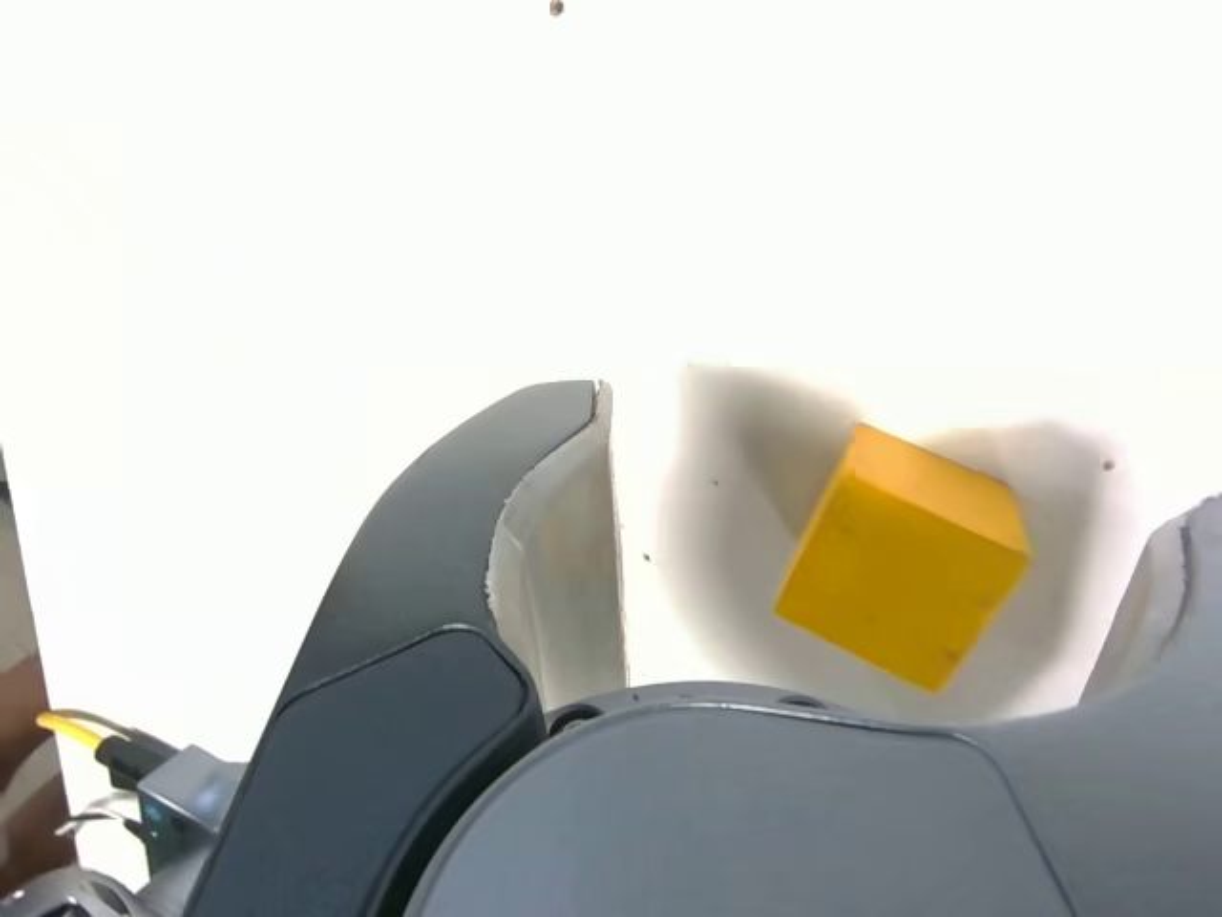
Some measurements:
For the yellow cube at [902, 554], the width is 4.2 centimeters.
The picture puts the yellow cube at [902, 554] at a depth of 15.3 centimeters.
